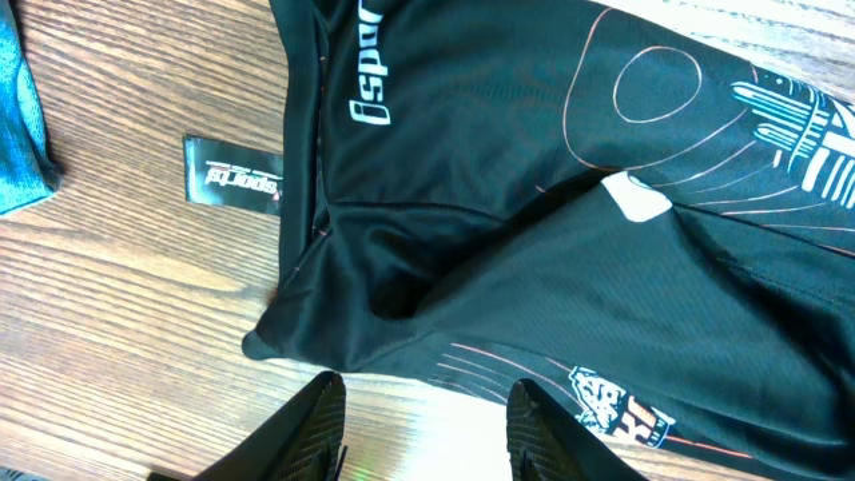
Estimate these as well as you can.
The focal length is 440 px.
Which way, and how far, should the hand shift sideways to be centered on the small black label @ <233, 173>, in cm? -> left 8.5 centimetres
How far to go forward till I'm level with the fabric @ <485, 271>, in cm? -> around 8.2 centimetres
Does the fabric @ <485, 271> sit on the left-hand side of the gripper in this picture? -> no
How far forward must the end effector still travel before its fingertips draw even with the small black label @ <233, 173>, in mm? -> around 112 millimetres
